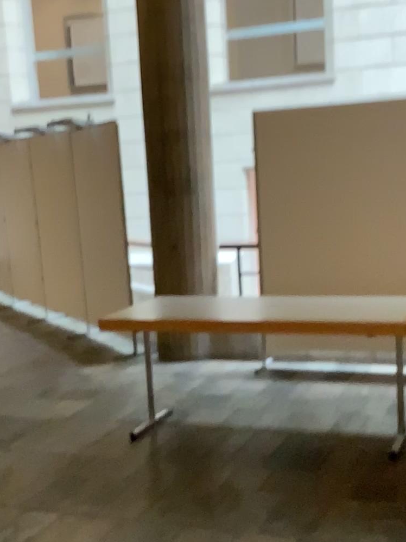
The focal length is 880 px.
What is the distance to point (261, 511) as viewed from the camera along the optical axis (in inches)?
152

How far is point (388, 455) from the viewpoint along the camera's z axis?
177 inches

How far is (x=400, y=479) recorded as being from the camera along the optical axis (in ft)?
13.6

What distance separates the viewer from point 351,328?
4.48 meters

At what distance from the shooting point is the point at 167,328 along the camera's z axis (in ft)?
15.5

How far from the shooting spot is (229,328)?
183 inches

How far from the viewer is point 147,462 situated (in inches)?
180
